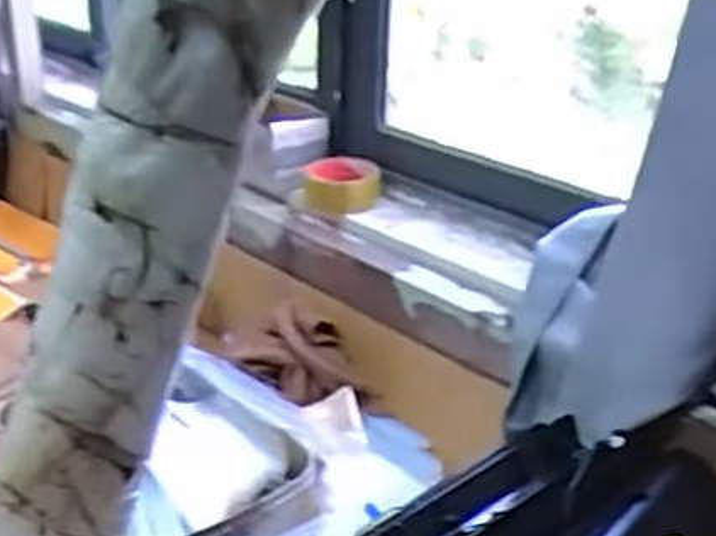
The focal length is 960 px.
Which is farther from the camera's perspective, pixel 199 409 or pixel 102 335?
pixel 199 409

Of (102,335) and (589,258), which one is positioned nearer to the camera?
(102,335)

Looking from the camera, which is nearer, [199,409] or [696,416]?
[696,416]

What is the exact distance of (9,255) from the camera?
4.910 feet

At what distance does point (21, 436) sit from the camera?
1.164 ft

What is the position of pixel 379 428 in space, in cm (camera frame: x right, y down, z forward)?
(2.3, 17.4, 103.4)

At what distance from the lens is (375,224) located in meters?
1.101

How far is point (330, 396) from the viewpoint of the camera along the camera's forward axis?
1032 mm

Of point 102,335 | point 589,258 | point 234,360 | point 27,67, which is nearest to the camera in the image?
point 102,335

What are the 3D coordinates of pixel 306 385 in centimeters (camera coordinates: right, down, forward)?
(-5.7, 12.9, 104.7)

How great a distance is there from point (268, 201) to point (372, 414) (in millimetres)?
333

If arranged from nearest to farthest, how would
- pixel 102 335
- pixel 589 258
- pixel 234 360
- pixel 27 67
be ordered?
pixel 102 335
pixel 589 258
pixel 234 360
pixel 27 67

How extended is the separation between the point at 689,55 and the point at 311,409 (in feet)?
1.713

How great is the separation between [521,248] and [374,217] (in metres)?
0.185

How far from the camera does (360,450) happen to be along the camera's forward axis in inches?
37.99

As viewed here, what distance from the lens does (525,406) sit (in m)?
0.918

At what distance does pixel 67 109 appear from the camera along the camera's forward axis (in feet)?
5.312

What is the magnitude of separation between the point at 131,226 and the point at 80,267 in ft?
0.080

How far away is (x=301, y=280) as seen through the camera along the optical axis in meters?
1.157

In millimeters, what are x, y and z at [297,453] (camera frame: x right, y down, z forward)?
(-58, 180, 923)

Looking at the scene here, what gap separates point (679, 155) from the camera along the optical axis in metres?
0.751

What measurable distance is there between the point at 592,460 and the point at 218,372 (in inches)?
17.29

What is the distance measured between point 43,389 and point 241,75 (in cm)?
13.6
